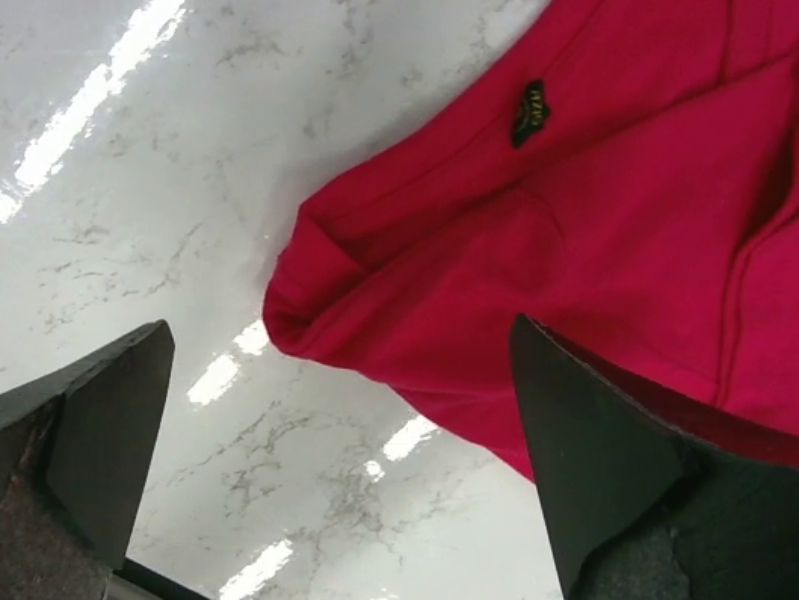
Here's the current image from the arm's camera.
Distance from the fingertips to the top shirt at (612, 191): 0.109 metres.
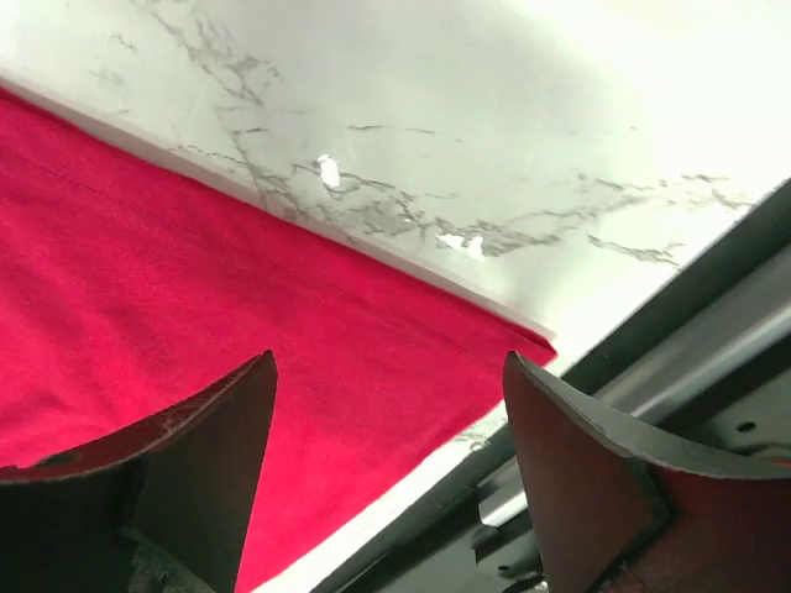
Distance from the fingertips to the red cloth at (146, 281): 0.080 metres.
